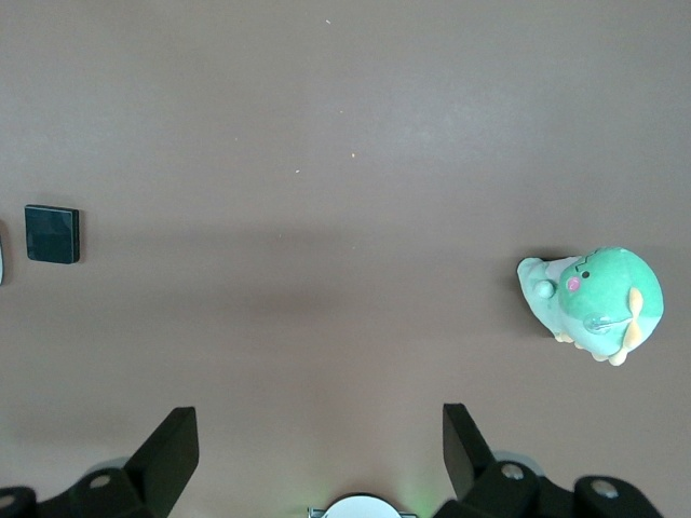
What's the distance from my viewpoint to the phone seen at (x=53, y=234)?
approximately 61.7 cm
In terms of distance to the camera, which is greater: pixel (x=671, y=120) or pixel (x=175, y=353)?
pixel (x=175, y=353)
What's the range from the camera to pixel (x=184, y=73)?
approximately 57.6 cm
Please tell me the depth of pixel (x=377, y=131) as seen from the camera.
approximately 58.2 cm
